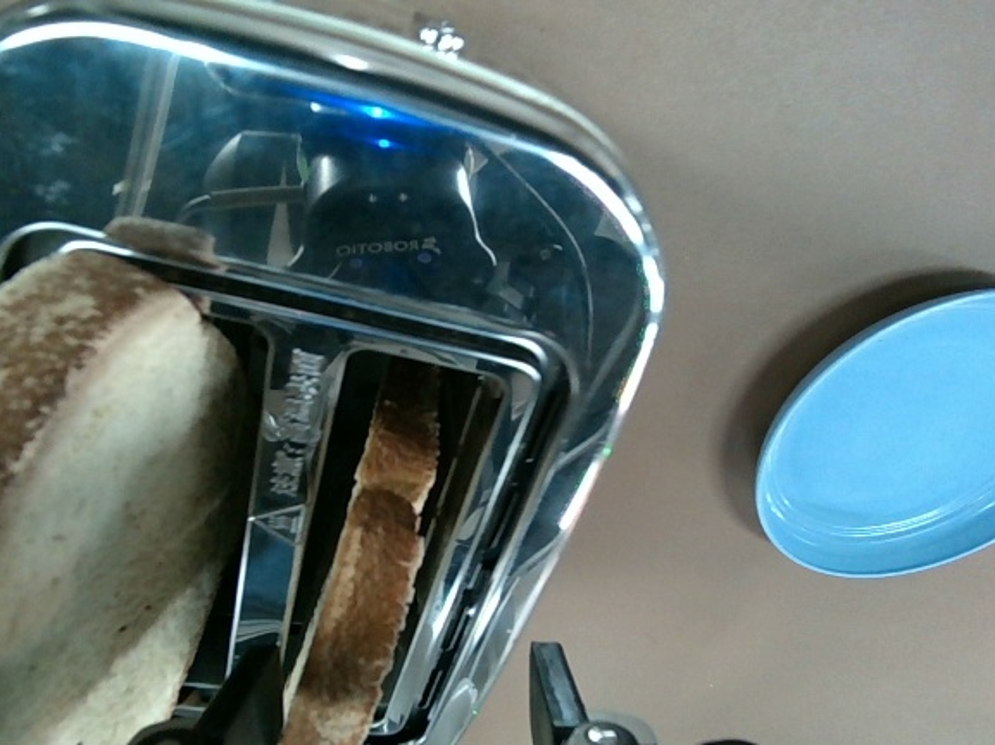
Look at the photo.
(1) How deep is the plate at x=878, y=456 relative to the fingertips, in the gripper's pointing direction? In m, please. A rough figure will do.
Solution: 0.23 metres
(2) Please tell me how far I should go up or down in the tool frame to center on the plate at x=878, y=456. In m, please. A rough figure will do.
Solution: Up: 0.02 metres
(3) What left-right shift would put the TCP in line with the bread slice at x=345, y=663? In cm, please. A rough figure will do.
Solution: Left: 1 centimetre
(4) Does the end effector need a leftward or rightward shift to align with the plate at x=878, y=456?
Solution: Right
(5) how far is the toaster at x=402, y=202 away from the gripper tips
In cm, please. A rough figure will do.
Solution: 11 centimetres
